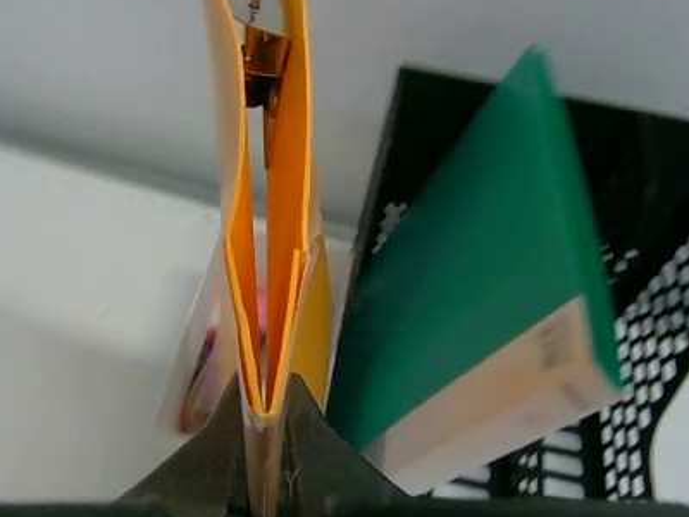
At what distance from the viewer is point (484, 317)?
418 millimetres

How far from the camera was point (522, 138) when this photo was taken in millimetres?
441

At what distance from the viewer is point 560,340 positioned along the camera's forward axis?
1.139 feet

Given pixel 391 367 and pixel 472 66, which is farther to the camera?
pixel 472 66

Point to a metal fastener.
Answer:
(262, 50)

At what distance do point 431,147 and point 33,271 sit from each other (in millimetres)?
406

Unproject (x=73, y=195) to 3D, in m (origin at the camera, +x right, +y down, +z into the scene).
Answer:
(-0.296, -0.069, 0.715)

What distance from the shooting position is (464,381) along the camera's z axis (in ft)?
1.360

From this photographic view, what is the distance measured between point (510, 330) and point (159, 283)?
390mm

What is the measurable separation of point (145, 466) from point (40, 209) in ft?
1.029

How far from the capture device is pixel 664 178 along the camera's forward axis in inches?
21.10

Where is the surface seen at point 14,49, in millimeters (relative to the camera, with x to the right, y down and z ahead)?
(-350, -223, 690)

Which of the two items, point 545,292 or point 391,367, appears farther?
point 391,367

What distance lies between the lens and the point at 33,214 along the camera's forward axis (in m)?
0.691

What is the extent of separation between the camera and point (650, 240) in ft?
1.947

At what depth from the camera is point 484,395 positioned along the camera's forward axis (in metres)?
0.392

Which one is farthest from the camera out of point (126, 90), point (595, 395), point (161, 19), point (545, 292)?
point (126, 90)

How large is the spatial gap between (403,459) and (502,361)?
0.109 metres
